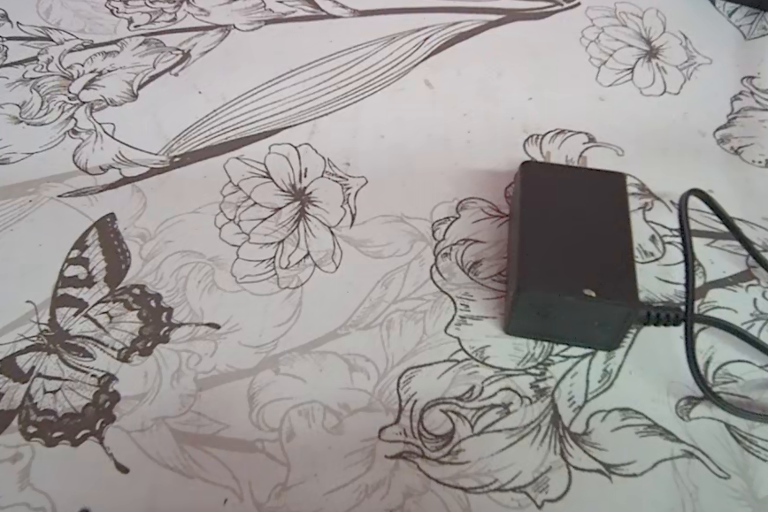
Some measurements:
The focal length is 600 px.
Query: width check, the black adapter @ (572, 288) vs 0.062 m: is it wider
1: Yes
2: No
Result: 2
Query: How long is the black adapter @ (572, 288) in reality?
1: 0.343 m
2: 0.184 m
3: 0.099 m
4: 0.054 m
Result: 4
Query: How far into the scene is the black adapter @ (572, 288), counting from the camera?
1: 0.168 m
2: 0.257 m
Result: 1
